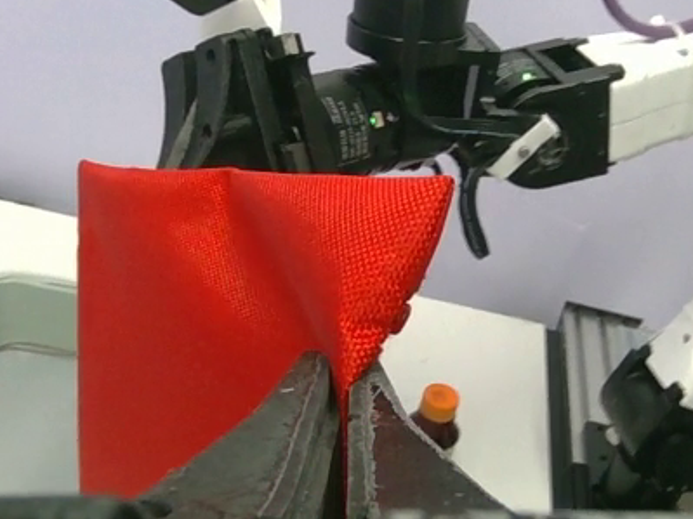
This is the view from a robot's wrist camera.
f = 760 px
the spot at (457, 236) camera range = 876 millimeters
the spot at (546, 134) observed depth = 376 millimeters
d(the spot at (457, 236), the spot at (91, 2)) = 482 millimeters
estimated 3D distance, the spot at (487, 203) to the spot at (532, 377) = 202 millimeters
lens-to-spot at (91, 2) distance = 836 millimeters
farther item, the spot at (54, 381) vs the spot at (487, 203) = the spot at (487, 203)
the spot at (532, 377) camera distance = 780 millimeters
